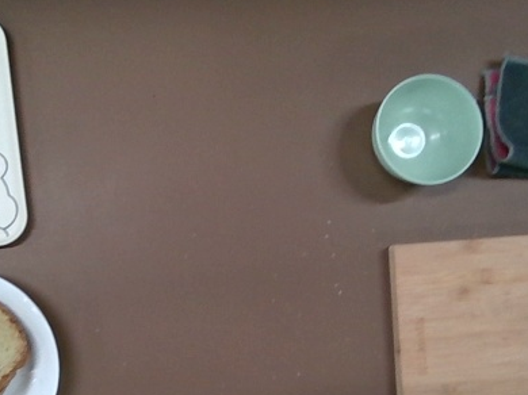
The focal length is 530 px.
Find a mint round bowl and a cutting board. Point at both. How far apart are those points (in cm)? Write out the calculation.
Mint round bowl: at (427, 129), depth ≈ 60.5 cm
Cutting board: at (496, 363), depth ≈ 61.6 cm
Offset in the image plane ≈ 28.8 cm
Depth offset = 61.6 − 60.5 = 1.1 cm
Distance = √(offset in the image plane² + depth offset²) = √(28.8² + 1.1²) = 28.8 cm
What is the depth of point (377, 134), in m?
0.571
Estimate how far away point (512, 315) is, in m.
0.616
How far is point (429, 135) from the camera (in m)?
0.605
